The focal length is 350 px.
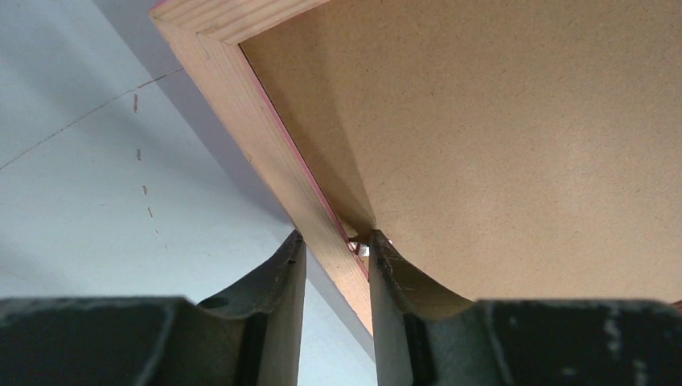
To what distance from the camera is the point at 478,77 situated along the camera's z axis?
117 millimetres

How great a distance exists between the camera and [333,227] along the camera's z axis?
0.144 m

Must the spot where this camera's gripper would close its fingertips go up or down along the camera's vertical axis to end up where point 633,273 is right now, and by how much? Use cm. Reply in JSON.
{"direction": "down", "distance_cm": 3.3}

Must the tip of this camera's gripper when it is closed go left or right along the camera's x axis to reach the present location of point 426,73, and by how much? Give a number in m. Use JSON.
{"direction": "right", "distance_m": 0.029}

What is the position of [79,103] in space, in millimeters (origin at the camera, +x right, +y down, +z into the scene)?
(-82, -28, 106)

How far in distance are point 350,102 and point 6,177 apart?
119 millimetres

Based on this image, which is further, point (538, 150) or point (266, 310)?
point (538, 150)

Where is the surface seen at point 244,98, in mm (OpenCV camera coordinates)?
(-28, -27, 99)

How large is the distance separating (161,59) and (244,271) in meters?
0.102

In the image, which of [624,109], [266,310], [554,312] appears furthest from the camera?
[624,109]

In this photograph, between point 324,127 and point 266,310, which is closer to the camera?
point 266,310

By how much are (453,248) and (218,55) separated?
0.135 m

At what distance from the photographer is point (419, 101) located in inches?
4.71

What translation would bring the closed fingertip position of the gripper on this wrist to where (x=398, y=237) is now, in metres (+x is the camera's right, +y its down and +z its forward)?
(0.027, 0.002, 0.012)

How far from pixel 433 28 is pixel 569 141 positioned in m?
0.082

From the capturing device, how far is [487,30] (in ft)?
0.352

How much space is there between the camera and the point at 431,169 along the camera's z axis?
0.140m

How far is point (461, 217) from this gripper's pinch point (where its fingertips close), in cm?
5.7

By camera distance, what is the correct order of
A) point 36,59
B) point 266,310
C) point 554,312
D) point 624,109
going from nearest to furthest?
point 554,312 → point 266,310 → point 36,59 → point 624,109

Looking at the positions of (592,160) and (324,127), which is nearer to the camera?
(324,127)

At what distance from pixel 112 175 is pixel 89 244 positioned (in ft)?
0.125

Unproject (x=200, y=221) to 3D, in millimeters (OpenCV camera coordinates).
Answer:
(-59, 12, 144)

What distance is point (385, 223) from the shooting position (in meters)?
0.155

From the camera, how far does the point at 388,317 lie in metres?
0.078

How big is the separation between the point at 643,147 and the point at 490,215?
0.073 meters

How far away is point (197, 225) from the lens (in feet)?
0.475

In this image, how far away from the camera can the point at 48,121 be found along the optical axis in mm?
107
